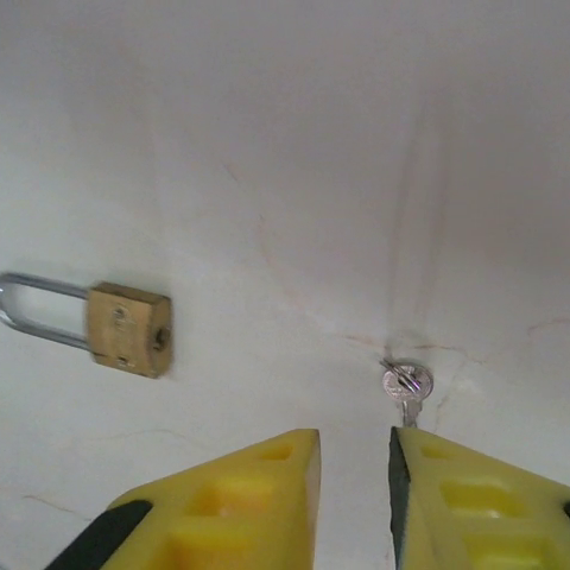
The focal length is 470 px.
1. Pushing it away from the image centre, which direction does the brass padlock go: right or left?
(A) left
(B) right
(A)
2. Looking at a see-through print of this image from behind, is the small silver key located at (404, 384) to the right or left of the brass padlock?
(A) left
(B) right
(A)
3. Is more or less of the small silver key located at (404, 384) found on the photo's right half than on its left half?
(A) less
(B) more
(B)
